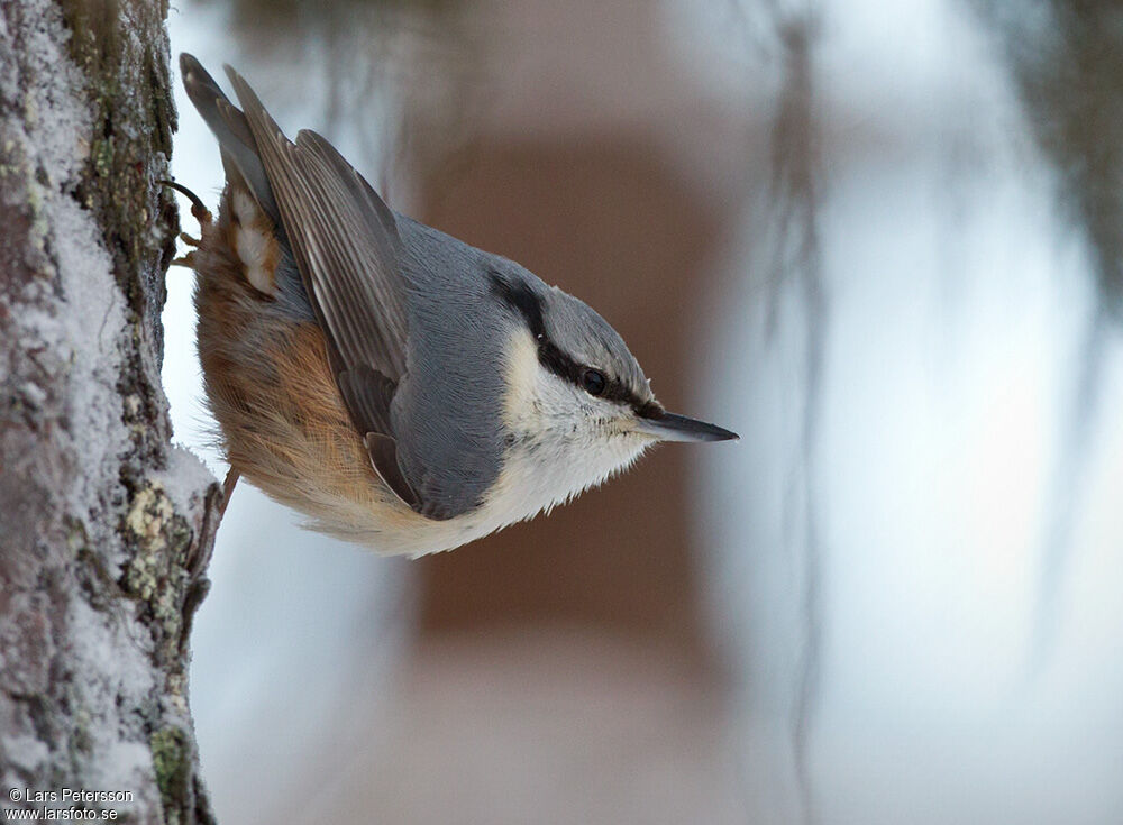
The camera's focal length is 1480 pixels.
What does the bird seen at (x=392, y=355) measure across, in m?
0.057 meters.
